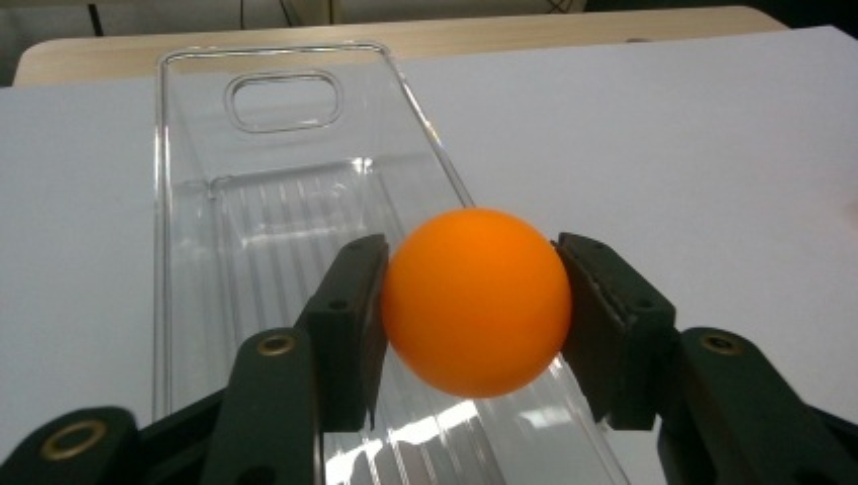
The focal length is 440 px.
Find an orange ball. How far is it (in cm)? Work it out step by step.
Pixel: (474, 292)
Opposite edges: (410, 236), (543, 369)
Span in pixels = √((543 - 410)² + (369 - 236)²) = 188 px
Actual span ≈ 3.2 cm
Distance = focal length × actual span / span in pixels = 440 × 3.2 / 188 = 7.5 cm
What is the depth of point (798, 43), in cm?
46.4
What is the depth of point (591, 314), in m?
0.08
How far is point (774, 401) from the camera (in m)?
0.05
